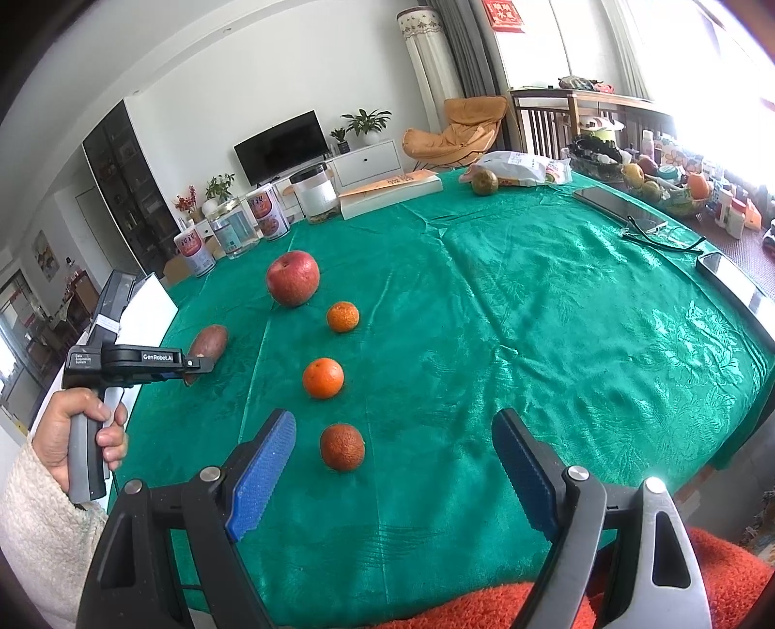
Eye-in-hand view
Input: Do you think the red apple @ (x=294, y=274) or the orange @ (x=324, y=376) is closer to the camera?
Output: the orange
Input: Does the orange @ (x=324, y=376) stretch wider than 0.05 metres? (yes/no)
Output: no
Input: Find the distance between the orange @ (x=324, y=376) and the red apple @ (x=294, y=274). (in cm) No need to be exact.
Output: 15 centimetres
